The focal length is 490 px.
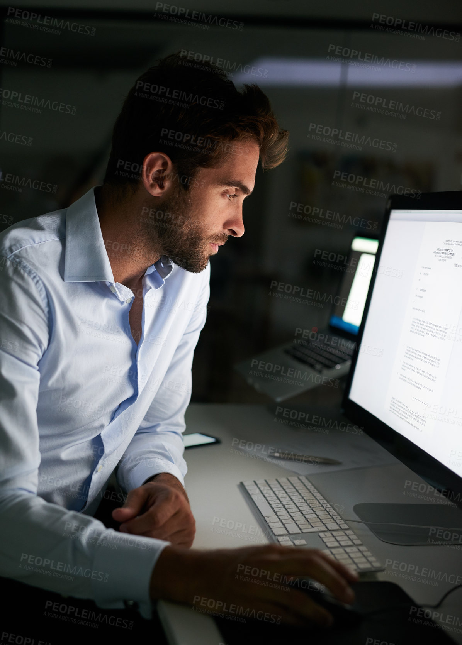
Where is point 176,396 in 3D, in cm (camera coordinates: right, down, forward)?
(-13, 18, 120)

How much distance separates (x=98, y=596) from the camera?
655 millimetres

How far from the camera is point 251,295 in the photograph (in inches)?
126

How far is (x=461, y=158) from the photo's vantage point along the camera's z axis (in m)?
3.05

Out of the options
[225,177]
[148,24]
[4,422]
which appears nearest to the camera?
[4,422]

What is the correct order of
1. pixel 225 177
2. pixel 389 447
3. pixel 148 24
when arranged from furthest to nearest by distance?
pixel 148 24
pixel 225 177
pixel 389 447

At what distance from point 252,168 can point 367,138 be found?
7.16ft

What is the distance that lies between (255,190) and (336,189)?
51cm

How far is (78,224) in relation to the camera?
39.4 inches

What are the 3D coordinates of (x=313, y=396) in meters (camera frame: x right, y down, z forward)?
(0.56, 0.50, 3.29)

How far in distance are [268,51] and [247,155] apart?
86.5 inches

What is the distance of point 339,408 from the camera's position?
1299mm

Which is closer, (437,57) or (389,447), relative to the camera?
(389,447)

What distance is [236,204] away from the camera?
3.81 ft

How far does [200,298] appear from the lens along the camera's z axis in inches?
52.0

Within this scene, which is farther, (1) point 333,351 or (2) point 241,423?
(1) point 333,351

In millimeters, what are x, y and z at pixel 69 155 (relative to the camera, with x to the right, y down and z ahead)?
(-945, -978, 2865)

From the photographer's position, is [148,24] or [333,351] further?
[148,24]

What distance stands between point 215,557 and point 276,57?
3.00 m

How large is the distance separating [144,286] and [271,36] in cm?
243

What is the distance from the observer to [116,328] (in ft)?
3.32

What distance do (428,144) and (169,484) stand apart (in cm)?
289

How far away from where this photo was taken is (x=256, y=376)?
5.22ft
